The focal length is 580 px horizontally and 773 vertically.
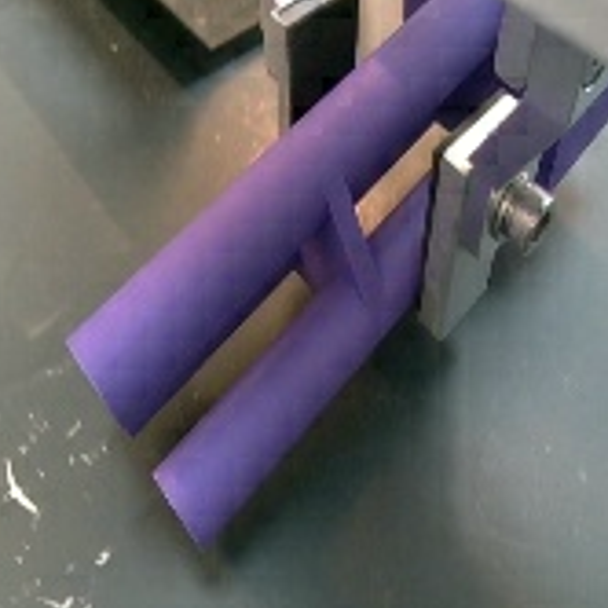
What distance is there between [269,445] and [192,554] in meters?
0.033

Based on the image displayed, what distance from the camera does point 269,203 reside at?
0.355 ft

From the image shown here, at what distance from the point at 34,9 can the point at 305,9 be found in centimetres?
15.5

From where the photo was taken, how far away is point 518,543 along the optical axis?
5.00 inches

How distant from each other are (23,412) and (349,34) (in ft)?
0.348

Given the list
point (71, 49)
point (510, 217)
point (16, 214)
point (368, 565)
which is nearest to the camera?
point (510, 217)

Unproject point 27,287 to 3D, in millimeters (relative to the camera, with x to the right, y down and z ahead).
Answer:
(-77, -3, 166)

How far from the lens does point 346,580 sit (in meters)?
0.124

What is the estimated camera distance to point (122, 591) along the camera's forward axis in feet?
0.405

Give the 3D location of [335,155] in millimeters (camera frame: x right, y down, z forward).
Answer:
(6, -22, 113)

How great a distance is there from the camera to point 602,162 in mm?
192

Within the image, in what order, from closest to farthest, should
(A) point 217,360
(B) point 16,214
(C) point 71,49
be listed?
(A) point 217,360
(B) point 16,214
(C) point 71,49

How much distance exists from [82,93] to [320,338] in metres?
0.138

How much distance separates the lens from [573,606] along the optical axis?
120mm

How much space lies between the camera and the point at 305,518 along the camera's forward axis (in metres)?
0.131

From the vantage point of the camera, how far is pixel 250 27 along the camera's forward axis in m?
0.218

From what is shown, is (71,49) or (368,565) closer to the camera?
(368,565)

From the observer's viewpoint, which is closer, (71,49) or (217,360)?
(217,360)

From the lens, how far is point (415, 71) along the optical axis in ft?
0.399

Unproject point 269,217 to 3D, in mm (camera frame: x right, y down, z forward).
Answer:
(-6, -12, 108)

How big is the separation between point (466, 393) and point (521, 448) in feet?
0.057

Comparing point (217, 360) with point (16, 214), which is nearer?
point (217, 360)

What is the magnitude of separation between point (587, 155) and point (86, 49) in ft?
0.605
